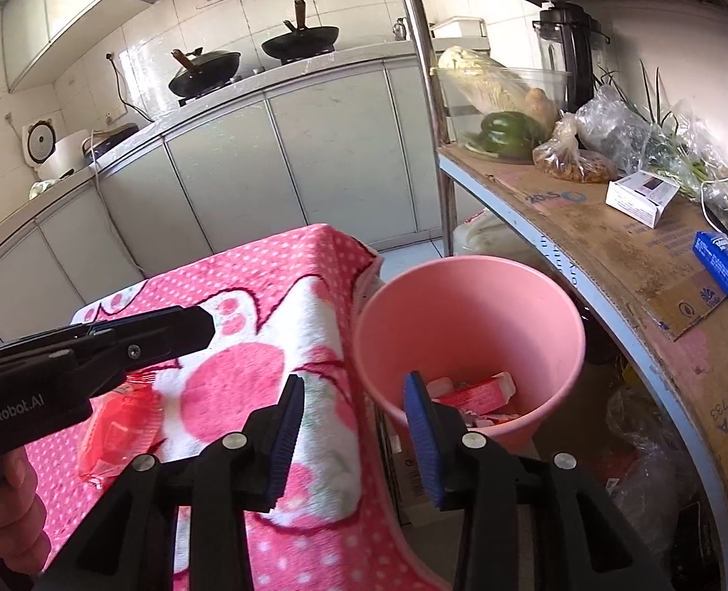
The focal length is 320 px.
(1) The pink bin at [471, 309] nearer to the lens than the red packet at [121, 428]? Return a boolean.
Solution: false
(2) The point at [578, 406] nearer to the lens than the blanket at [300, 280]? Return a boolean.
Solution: false
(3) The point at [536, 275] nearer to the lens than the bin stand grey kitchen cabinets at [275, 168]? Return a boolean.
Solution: true
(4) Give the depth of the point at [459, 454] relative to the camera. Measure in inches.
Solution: The camera is 2.9 in from the point at [459, 454].
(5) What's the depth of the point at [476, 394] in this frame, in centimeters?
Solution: 39.4 cm from the camera.
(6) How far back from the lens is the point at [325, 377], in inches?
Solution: 8.8 in, roughly.
